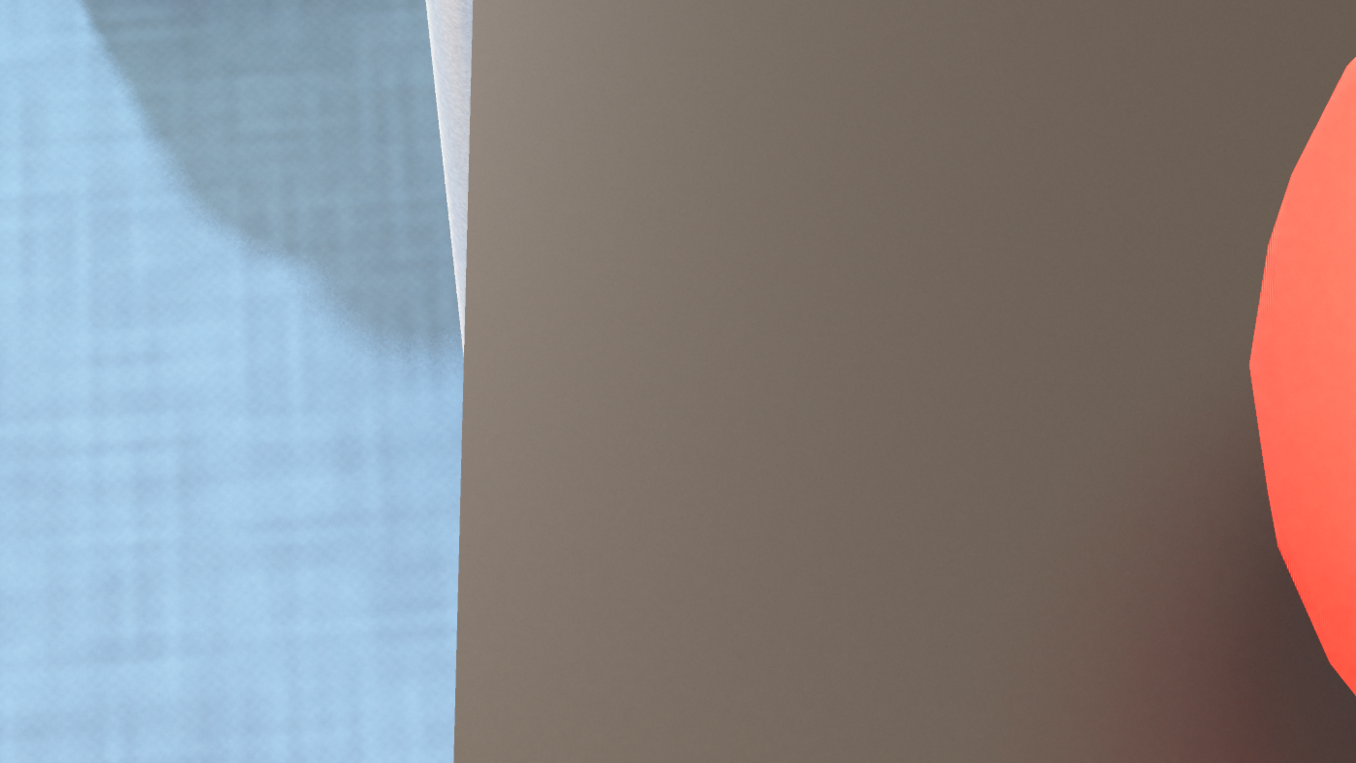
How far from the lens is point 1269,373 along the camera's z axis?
0.554ft

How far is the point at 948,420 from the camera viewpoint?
7.86 inches

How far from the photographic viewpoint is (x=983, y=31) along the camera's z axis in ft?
0.702

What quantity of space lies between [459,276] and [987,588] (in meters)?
0.093

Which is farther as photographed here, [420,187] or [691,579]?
[420,187]

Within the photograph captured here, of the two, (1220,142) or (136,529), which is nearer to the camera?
(1220,142)

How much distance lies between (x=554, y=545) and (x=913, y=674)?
0.024 meters

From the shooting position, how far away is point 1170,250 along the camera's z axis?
0.675 feet

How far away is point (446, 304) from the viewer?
17.26 inches

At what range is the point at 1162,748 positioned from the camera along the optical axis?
18.9 cm

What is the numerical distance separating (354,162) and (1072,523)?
266mm

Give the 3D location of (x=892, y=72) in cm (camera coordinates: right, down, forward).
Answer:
(1.5, -2.1, 21.2)

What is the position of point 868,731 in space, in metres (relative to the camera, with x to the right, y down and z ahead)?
(0.011, 0.021, 0.189)

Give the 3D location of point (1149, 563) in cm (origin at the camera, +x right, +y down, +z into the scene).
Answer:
(2.9, 1.1, 19.5)

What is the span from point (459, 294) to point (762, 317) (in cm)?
8.1

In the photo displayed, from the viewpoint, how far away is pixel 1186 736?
0.621 feet

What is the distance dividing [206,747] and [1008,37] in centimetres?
22.1

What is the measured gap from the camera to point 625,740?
0.189m

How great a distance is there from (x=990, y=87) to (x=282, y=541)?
22.5cm

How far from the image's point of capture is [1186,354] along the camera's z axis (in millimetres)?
202

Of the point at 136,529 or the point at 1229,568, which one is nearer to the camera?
the point at 1229,568
